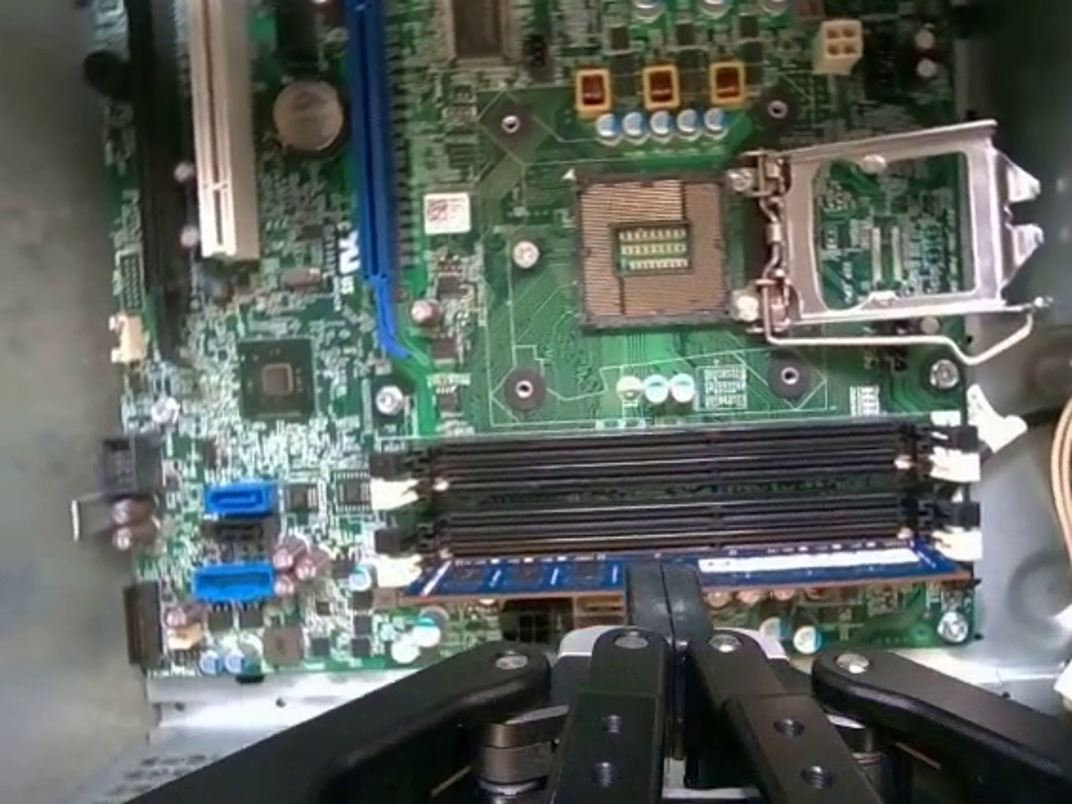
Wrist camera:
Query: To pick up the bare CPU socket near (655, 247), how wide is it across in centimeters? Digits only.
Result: 3.9
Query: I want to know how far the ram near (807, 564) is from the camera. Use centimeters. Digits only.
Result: 18.4
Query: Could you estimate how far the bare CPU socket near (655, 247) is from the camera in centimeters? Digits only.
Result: 21.1
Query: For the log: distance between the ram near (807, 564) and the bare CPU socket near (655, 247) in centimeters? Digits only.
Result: 9.3
